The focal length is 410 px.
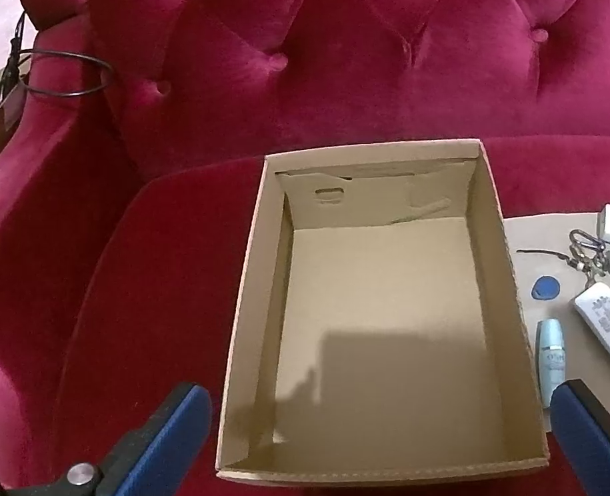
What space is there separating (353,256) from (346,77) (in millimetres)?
248

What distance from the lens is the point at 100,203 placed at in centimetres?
57.4

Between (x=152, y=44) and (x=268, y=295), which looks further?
(x=152, y=44)

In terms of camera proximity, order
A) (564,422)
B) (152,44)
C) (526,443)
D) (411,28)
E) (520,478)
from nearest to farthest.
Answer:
(564,422) → (526,443) → (520,478) → (411,28) → (152,44)

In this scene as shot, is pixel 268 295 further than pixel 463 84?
No

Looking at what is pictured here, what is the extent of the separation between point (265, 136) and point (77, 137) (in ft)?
0.96

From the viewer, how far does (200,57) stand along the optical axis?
53.0 centimetres

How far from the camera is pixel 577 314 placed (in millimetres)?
347

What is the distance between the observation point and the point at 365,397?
0.36m

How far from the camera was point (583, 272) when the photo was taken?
37.0cm

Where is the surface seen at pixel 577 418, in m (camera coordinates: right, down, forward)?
(0.066, 0.043, 0.080)

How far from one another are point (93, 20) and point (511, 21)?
600mm

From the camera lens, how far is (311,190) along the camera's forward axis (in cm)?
43.9

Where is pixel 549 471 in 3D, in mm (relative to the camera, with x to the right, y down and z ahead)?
(205, 197, 273)

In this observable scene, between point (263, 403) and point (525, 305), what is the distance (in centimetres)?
27.3

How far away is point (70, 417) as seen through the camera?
0.41 meters

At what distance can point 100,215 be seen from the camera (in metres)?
0.57

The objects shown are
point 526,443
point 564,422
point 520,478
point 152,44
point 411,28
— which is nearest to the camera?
point 564,422

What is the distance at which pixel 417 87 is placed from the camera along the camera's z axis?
1.668 feet

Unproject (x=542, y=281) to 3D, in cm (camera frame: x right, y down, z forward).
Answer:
(24.6, 3.4, 37.7)

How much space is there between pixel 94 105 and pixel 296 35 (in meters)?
0.33

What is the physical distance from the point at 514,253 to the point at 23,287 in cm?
58.8

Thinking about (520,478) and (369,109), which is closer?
(520,478)
